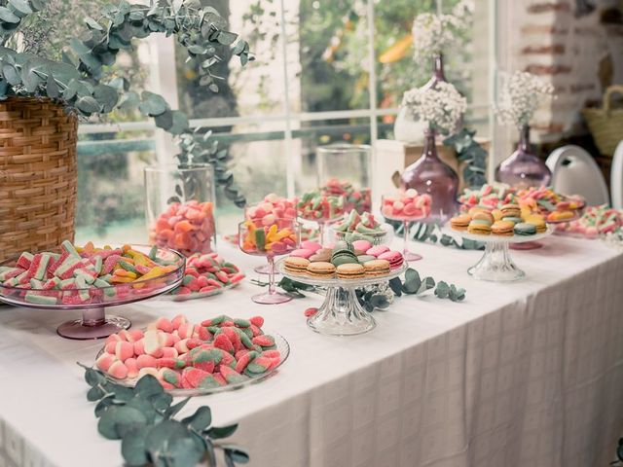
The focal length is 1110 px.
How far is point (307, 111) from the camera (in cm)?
294.0
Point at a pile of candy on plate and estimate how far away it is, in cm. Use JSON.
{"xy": [193, 352], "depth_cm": 156.2}
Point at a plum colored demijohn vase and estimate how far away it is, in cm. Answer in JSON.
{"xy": [433, 181], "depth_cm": 237.1}
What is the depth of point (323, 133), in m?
2.963
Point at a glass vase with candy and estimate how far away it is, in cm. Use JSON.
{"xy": [181, 207], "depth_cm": 212.0}
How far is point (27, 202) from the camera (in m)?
1.870
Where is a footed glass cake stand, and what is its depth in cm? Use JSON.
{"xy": [341, 303], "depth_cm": 177.4}
